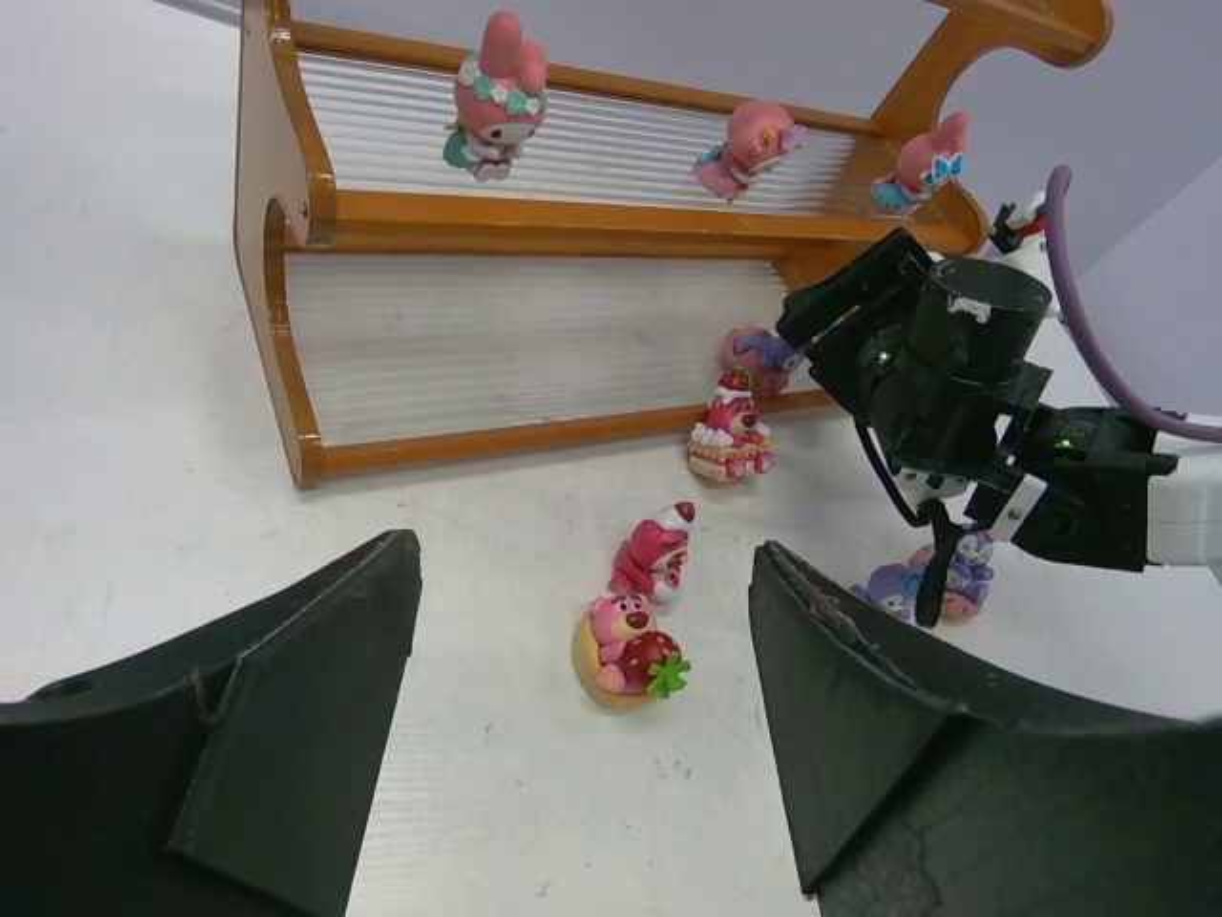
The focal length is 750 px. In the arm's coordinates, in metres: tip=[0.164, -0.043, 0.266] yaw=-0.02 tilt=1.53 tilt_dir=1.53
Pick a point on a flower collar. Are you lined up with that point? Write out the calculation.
Flower collar: at (485, 86)
Spot straight below the gripper: (373, 812)
Gap right in the image ≈ -0.033 m (as if seen from straight overhead; perspective puts the point's pixel right of the landing spot)
Gap up in the image ≈ 0.253 m
Image right, in the arm's axes = (cos(yaw), sin(yaw)) = (cos(-0.02), sin(-0.02)) = (1.000, -0.020)
Image up, in the arm's axes = (-sin(yaw), cos(yaw)) = (0.020, 1.000)
Move = gap right × image right + gap up × image up = -0.033 × (1.000, -0.020) + 0.253 × (0.020, 1.000) = (-0.028, 0.254) m
New position = tip + move = (0.164, -0.043) + (-0.028, 0.254) = (0.136, 0.211) m
Length of the move = √((-0.028)² + 0.254²) = 0.256 m
Lined up (within 0.02 m)? 0.256 ≥ 0.02, so no
